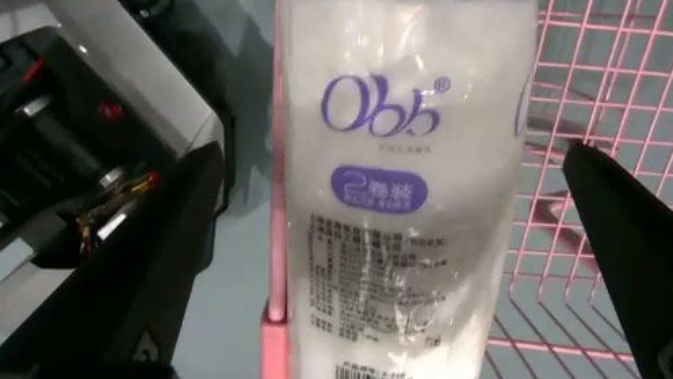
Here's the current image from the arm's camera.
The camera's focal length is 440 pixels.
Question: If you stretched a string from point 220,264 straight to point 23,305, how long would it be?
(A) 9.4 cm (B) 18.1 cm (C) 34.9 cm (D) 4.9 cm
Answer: C

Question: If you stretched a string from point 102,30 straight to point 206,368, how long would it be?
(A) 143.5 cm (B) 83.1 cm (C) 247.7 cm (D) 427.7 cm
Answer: B

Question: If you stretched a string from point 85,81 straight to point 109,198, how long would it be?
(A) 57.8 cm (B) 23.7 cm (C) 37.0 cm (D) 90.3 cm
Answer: B

